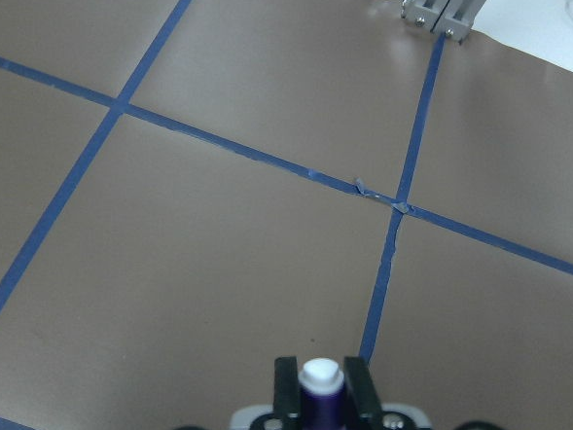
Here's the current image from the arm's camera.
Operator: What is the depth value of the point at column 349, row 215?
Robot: approx. 0.366 m
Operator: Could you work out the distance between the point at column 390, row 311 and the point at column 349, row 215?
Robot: approx. 0.082 m
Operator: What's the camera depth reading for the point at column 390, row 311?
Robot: approx. 0.337 m
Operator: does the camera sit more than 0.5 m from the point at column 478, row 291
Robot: no
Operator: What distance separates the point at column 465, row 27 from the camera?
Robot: approx. 0.456 m
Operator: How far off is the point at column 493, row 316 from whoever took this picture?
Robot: approx. 0.349 m
